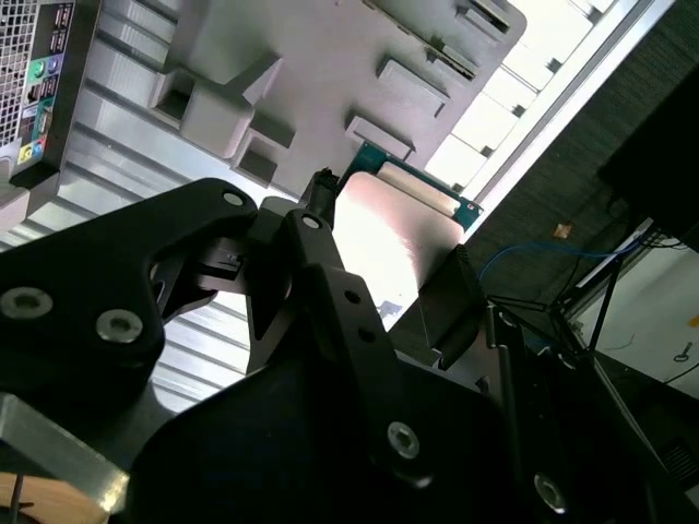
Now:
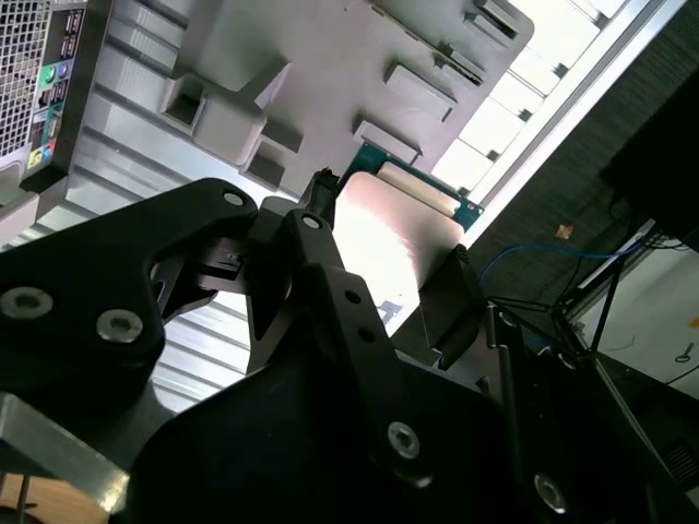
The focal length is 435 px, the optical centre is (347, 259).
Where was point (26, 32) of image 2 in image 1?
[13, 25]
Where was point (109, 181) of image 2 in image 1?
[101, 178]
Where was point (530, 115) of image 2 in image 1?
[523, 110]
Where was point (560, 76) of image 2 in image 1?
[554, 72]
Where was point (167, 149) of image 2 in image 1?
[159, 145]
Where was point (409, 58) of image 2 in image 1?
[401, 53]
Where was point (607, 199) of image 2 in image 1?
[606, 198]
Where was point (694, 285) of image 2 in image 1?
[692, 284]
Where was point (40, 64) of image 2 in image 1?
[29, 59]
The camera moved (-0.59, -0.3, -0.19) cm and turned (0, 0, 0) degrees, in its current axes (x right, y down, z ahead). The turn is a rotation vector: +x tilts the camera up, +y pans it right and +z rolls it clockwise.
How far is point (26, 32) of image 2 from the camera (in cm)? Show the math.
Same point in image 1: (13, 25)
Lens distortion: small
Without the rotation = (13, 25) rotated by (0, 0, 0) degrees = (13, 25)
Parallax in x = 13 - 26 = -13 px
Pixels from centre = 13 - 347 = -334 px
Depth = (focal length · move right - pixels from centre · move ahead) / parallax = (435 · (-0.59) - (-334) · (-0.19)) / (-13) = (-256.65 - 63.46) / (-13) = -320.11 / (-13) = 24.6 cm
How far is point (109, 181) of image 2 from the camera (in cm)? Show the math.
Same point in image 1: (101, 178)
Lens distortion: small
Without the rotation = (101, 178) rotated by (0, 0, 0) degrees = (101, 178)
Parallax in x = 101 - 109 = -8 px, too small to triangulate
Depth ≈ 37.6 cm
